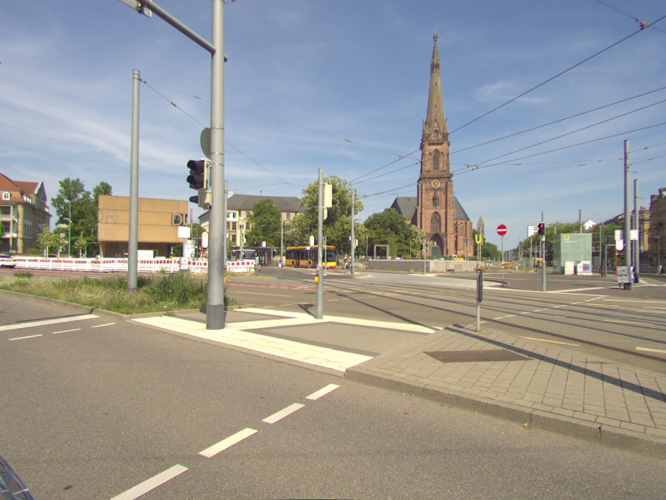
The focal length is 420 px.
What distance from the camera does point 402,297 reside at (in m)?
15.8

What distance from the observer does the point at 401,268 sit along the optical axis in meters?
51.8

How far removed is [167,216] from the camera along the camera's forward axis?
150 feet

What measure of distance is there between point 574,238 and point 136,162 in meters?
43.8

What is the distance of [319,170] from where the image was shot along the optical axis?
9.79m

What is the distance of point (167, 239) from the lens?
45.7m

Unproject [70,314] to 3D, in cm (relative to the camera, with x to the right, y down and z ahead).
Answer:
(-625, 150, 963)

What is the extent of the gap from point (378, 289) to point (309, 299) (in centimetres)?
628

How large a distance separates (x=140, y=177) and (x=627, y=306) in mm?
16222

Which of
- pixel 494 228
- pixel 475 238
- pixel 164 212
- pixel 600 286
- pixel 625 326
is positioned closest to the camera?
pixel 625 326

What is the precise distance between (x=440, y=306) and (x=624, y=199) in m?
16.3

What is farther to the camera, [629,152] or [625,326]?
[629,152]

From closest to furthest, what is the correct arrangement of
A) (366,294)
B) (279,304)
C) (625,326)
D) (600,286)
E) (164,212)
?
(625,326) → (279,304) → (366,294) → (600,286) → (164,212)

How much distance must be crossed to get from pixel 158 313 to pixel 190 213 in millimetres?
43445

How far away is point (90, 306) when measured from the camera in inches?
404

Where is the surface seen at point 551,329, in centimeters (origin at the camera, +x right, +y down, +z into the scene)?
(436, 154, 852)

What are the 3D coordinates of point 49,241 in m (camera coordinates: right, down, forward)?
(-37.13, -1.02, 52.91)

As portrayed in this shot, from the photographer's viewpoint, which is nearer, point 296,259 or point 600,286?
point 600,286

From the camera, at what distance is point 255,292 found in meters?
17.6

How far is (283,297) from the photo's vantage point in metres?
15.5

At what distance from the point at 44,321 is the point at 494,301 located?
1349 cm

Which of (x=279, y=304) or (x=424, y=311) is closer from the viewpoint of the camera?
(x=424, y=311)

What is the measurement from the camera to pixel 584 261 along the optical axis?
42.9m
